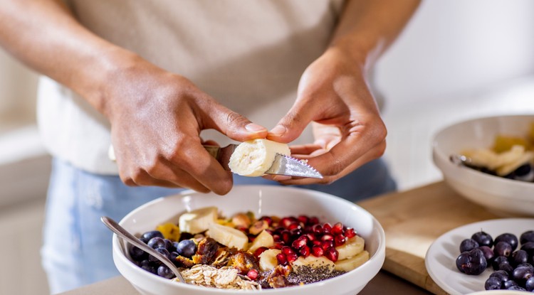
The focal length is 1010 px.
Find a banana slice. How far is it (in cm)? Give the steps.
Position in the image: (255, 156)
Edges: (228, 166), (287, 145)
Size in the image = sqrt((287 - 228)^2 + (166 - 145)^2) = 63 px
Physical size: about 4.5 cm
Distance from the camera = focal length * physical size / size in the image = 1010 * 4.5 / 63 = 72.1 cm
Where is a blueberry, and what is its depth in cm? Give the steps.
Position in the image: (471, 261)
Edges: (456, 264), (486, 261)
Size in the image = sqrt((486 - 456)^2 + (264 - 261)^2) = 30 px
Physical size: about 2.2 cm
Distance from the camera = focal length * physical size / size in the image = 1010 * 2.2 / 30 = 74.1 cm
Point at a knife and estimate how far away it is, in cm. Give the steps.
Position in the image: (276, 168)
Edges: (110, 146), (321, 176)
Size in the image = sqrt((321 - 110)^2 + (176 - 146)^2) = 213 px
Physical size: about 15.3 cm
Distance from the camera = focal length * physical size / size in the image = 1010 * 15.3 / 213 = 72.5 cm
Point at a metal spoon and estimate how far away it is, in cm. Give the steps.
Position in the image: (142, 246)
Edges: (102, 217), (186, 281)
Size in the image = sqrt((186 - 102)^2 + (281 - 217)^2) = 106 px
Physical size: about 7.5 cm
Distance from the camera = focal length * physical size / size in the image = 1010 * 7.5 / 106 = 71.5 cm
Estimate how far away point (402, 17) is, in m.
0.942
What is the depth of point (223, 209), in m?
0.813
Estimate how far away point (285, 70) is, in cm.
94.6
